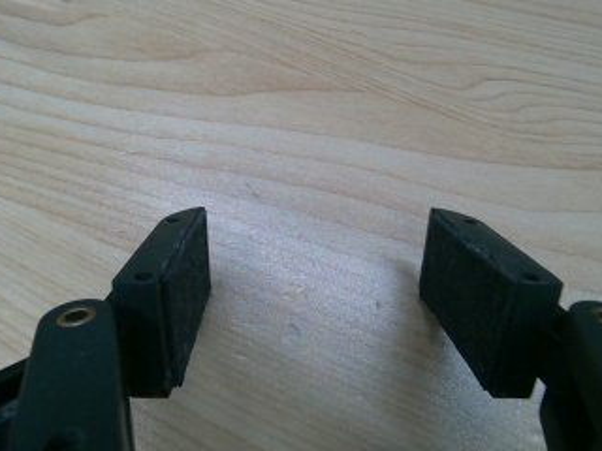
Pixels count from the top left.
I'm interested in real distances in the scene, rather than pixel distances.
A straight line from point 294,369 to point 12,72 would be 14.5 cm long.
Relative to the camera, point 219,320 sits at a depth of 10.5 cm.
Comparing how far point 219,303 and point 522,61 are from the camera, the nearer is point 219,303.
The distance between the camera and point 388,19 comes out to 16.5 cm.
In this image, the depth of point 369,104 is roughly 14.3 cm.
